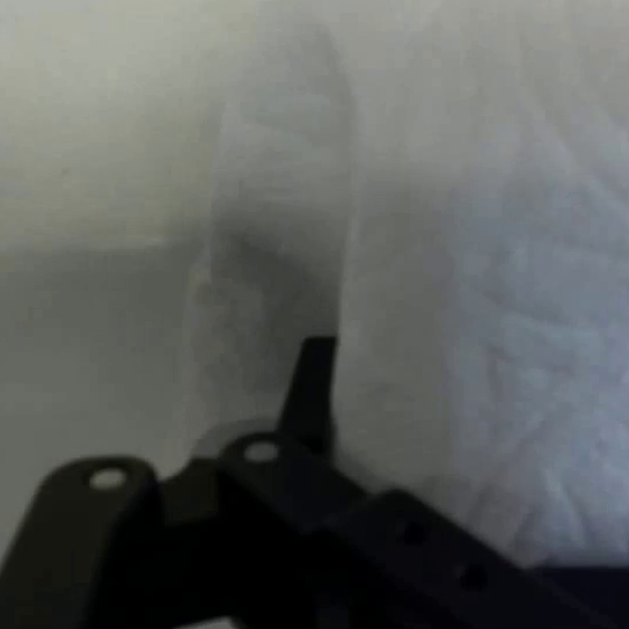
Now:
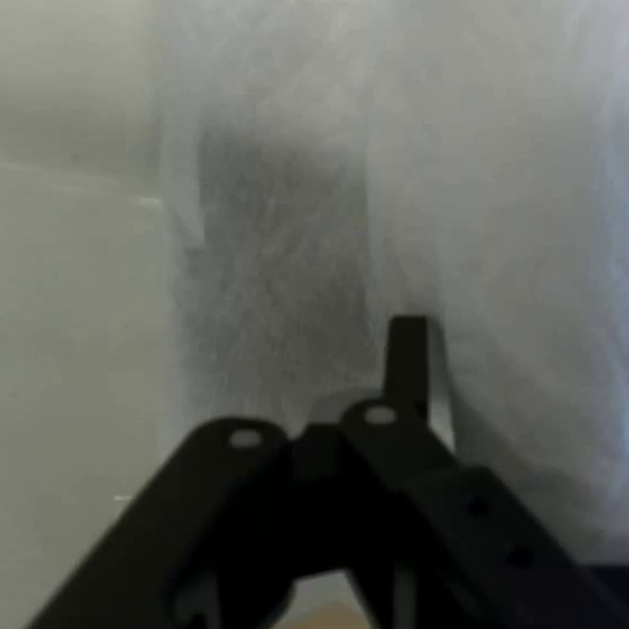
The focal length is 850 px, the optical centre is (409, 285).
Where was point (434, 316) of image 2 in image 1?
moved
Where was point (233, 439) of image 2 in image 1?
on the gripper
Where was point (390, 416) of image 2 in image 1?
on the gripper
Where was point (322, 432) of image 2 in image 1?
on the gripper
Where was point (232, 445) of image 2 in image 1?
on the gripper
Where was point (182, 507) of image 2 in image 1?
on the gripper
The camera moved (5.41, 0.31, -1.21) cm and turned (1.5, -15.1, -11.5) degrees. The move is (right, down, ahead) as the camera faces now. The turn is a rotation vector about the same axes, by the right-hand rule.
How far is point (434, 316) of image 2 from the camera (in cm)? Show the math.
Match in image 1: it moved, so can't triangulate
Depth ≈ 15.8 cm
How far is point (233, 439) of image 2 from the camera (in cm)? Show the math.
Match in image 1: it moves with the camera, so can't triangulate
Depth ≈ 11.5 cm
